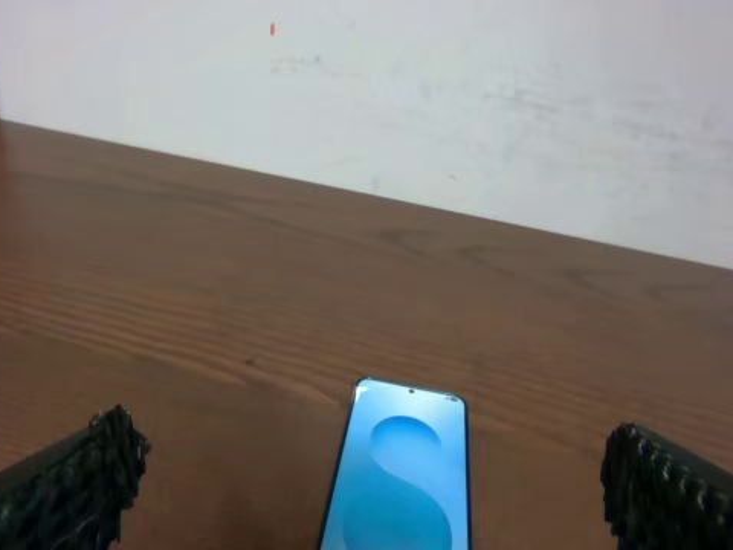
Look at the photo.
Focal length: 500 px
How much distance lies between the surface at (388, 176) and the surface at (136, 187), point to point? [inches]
11.5 in
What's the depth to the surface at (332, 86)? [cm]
57.7 cm
